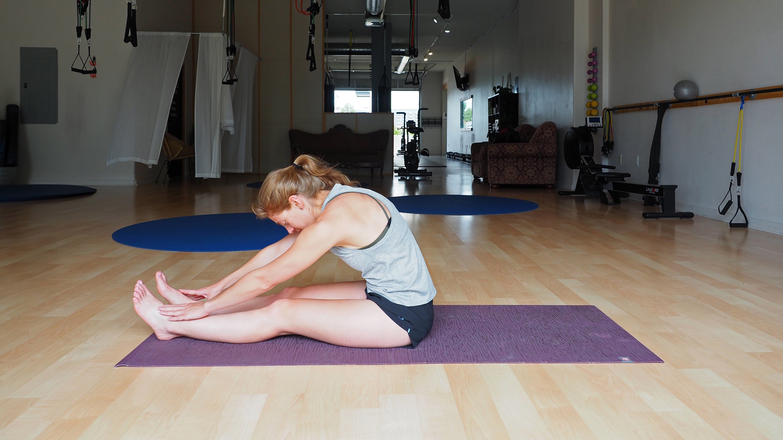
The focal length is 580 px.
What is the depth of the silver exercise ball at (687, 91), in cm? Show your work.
Endpoints: (673, 90), (698, 90)
Actual span ≈ 22.8 cm
Span in the image = 698 - 673 = 25 px
Distance from the camera = focal length · actual span / span in the image = 580 · 22.8 / 25 = 529.0 cm
